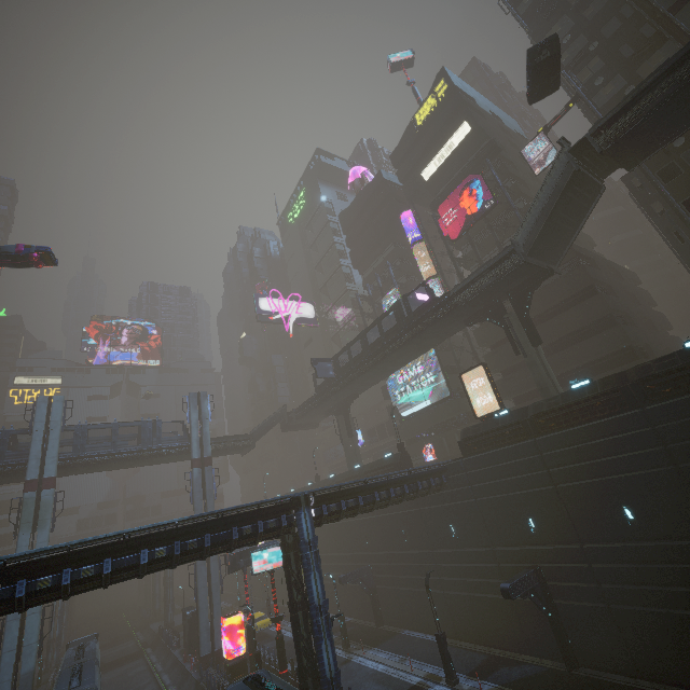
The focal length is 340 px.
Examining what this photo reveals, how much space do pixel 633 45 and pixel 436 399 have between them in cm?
3583

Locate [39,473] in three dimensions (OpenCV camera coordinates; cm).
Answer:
(-2827, 1191, 3191)

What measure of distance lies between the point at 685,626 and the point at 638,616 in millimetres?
1762

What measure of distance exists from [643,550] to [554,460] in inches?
209

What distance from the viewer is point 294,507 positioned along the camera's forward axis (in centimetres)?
1972

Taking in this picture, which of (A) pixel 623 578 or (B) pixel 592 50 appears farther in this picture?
(B) pixel 592 50

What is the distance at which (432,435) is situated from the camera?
144 ft

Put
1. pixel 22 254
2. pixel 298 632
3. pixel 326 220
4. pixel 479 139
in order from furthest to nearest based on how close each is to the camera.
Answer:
pixel 326 220 > pixel 479 139 > pixel 22 254 > pixel 298 632

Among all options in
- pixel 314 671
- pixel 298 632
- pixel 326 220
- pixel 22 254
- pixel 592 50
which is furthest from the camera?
pixel 326 220

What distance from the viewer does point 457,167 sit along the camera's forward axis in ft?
138

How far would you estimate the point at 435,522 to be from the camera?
28109mm

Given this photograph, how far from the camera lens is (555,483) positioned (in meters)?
20.7

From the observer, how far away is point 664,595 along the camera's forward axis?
54.0ft

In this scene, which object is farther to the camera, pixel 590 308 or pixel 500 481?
pixel 590 308

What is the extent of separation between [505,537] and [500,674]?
23.8 feet

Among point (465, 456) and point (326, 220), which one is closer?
point (465, 456)

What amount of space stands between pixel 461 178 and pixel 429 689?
1766 inches

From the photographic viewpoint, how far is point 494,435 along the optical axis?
2447cm

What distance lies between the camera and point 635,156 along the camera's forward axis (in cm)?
2156

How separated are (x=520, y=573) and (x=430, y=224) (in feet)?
152

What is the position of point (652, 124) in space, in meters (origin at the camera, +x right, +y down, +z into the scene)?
(17.44, -12.49, 19.55)

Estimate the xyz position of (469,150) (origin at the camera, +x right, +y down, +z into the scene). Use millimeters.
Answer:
(14742, -23038, 40844)

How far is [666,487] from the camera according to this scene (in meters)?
16.7
